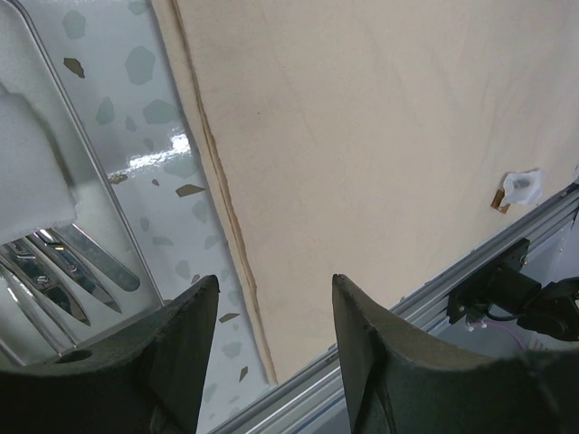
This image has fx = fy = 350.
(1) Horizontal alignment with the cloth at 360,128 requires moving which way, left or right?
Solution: Right.
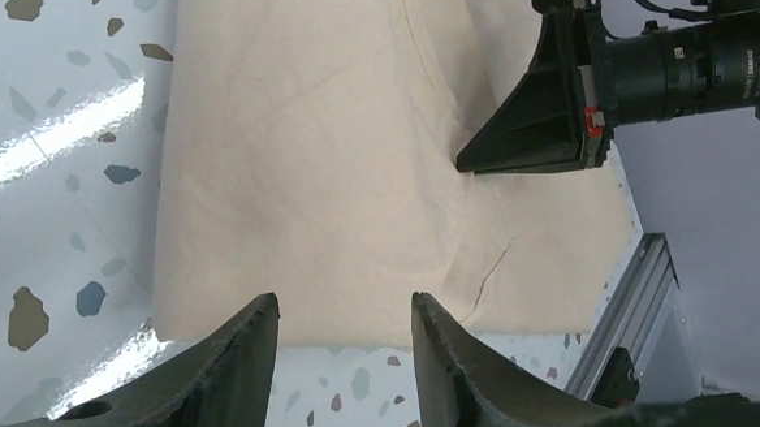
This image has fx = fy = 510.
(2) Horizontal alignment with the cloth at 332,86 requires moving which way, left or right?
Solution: Left.
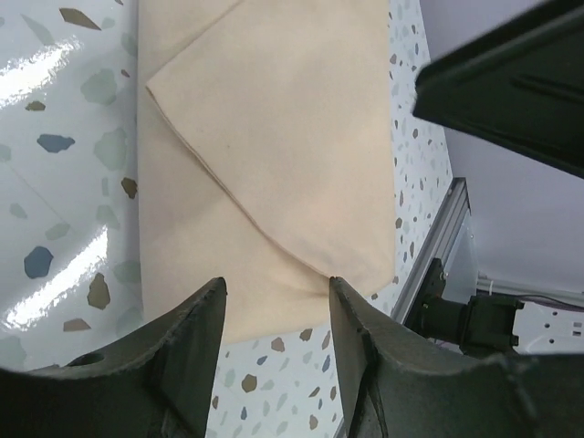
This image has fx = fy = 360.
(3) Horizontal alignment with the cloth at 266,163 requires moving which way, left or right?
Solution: Left.
